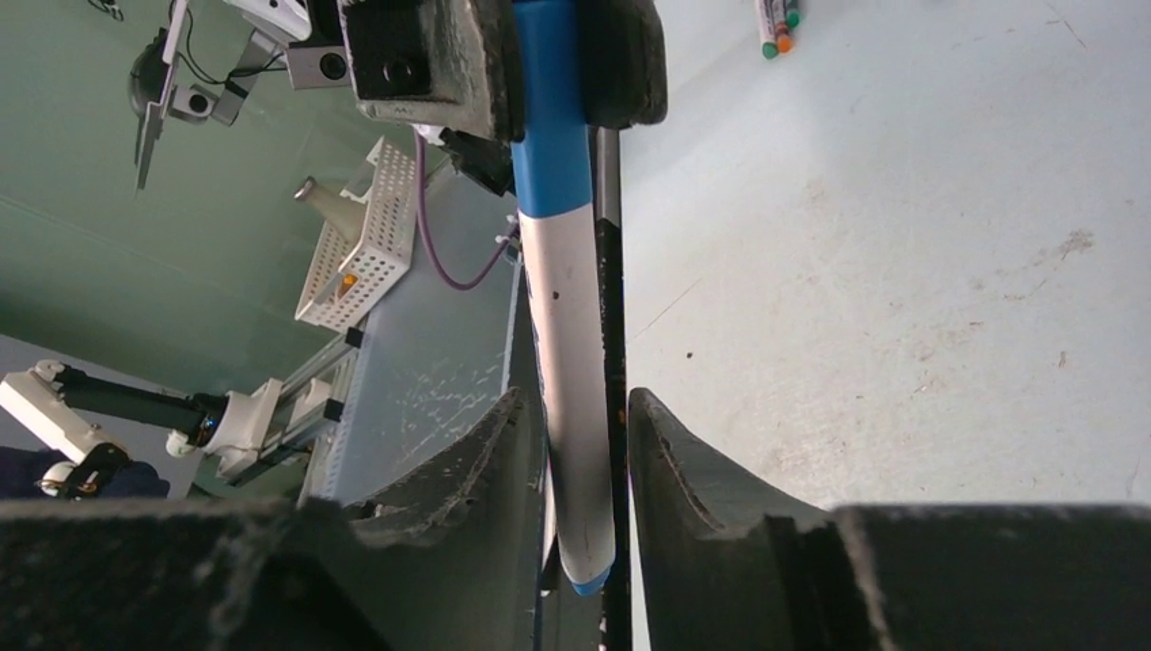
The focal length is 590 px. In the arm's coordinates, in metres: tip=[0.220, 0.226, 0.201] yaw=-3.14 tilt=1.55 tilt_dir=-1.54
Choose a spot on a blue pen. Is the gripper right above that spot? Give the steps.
Blue pen: pixel (549, 156)
Spot straight below the gripper: (886, 554)
Offset right in the image: about 0.051 m (as if seen from straight overhead; perspective puts the point's pixel left of the landing spot)
Offset up in the image: about -0.005 m (as if seen from straight overhead; perspective puts the point's pixel above the landing spot)
Image right, in the arm's axes = (cos(yaw), sin(yaw)) = (cos(-3.14), sin(-3.14)) = (-1.000, -0.002)
Image up, in the arm's axes = (-sin(yaw), cos(yaw)) = (0.002, -1.000)
Move = offset right * image right + offset up * image up = 0.051 * (-1.000, -0.002) + (-0.005) * (0.002, -1.000) = (-0.051, 0.005) m
New position = tip + move = (0.220, 0.226) + (-0.051, 0.005) = (0.169, 0.231) m
Length of the move = sqrt((-0.051)^2 + 0.005^2) = 0.051 m
Lined up (within 0.02 m)? 0.051 >= 0.02, so no
